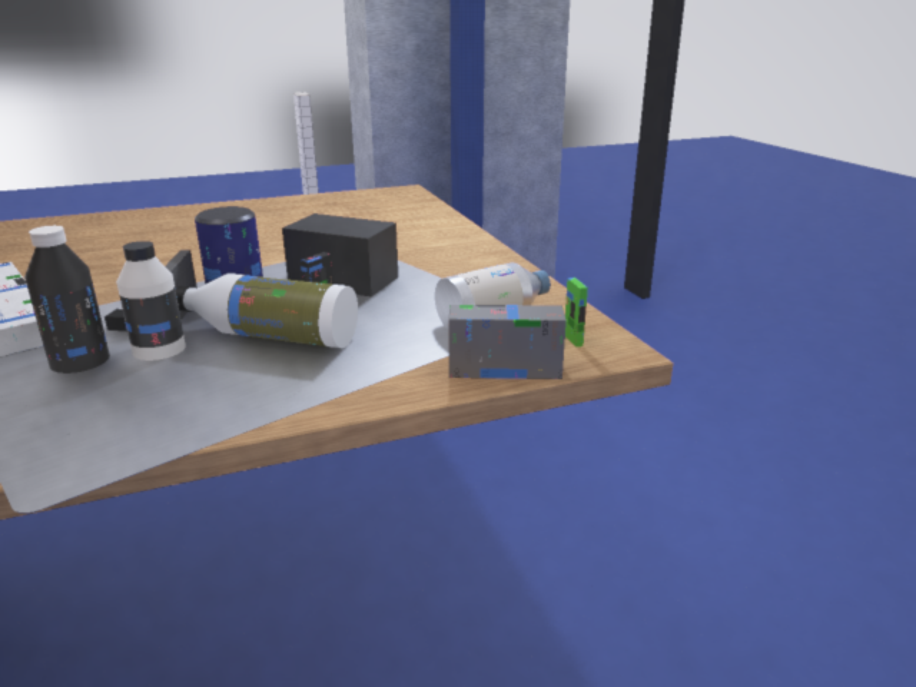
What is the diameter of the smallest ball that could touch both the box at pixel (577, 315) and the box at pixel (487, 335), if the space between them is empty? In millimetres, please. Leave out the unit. 44
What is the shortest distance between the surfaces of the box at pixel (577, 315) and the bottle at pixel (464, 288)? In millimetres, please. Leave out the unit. 52
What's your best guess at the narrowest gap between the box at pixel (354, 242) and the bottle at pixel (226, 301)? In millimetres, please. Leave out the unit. 110
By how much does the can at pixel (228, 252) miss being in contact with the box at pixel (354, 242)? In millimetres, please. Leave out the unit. 34
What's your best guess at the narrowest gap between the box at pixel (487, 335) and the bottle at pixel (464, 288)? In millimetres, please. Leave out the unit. 52
